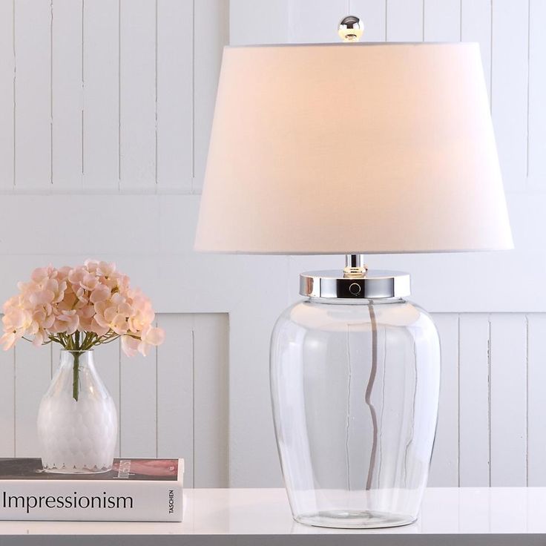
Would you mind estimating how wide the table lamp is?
35 centimetres
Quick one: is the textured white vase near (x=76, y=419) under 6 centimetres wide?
No
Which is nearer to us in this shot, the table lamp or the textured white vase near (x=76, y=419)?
The table lamp
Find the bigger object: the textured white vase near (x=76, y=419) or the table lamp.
The table lamp
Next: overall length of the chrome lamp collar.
13 centimetres
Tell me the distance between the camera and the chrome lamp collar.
158 centimetres
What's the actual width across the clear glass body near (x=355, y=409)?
19 centimetres
